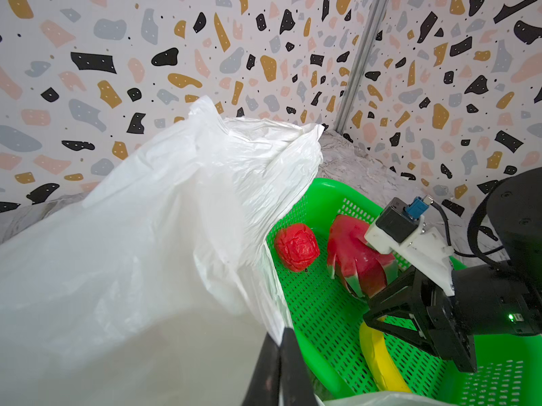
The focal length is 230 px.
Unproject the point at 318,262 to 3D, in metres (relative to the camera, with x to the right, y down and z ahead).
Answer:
(0.086, 0.101, 0.401)

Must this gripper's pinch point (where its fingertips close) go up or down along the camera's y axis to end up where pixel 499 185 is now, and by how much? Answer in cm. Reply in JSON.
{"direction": "up", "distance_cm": 6.8}

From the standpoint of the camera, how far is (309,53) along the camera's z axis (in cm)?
60.8

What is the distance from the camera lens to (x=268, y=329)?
0.087 metres

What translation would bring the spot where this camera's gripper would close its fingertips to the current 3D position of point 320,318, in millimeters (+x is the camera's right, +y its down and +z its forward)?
(70, 109, 239)

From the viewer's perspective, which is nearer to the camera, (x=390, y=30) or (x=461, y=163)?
(x=461, y=163)

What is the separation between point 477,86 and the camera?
1.737 ft

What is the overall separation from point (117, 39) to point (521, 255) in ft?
1.799

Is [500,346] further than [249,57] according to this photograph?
No

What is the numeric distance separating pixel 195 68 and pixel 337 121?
538 mm

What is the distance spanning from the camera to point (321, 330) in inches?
12.53

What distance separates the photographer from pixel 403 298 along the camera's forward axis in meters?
0.221

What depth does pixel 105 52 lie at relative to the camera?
385 millimetres

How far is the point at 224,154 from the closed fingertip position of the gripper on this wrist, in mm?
125

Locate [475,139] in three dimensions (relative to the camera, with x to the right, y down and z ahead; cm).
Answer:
(52.3, -15.1, 55.6)

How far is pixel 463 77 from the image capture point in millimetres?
546

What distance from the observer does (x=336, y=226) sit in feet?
1.153

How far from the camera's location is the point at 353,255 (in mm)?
316

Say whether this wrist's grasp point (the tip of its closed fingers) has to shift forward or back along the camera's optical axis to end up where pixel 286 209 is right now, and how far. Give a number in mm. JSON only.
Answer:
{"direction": "forward", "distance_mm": 87}

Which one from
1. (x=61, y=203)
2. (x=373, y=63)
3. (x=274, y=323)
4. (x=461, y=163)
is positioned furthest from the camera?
(x=373, y=63)

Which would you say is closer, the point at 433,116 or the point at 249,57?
the point at 249,57

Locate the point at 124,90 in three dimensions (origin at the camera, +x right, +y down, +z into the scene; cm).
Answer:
(-25.7, -18.5, 42.7)

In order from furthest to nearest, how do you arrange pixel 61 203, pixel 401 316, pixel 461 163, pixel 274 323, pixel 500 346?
pixel 461 163
pixel 61 203
pixel 500 346
pixel 401 316
pixel 274 323

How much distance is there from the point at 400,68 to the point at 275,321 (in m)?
0.784

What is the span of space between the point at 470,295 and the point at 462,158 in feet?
1.822

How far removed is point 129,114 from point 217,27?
0.228 meters

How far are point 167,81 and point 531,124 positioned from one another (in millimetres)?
773
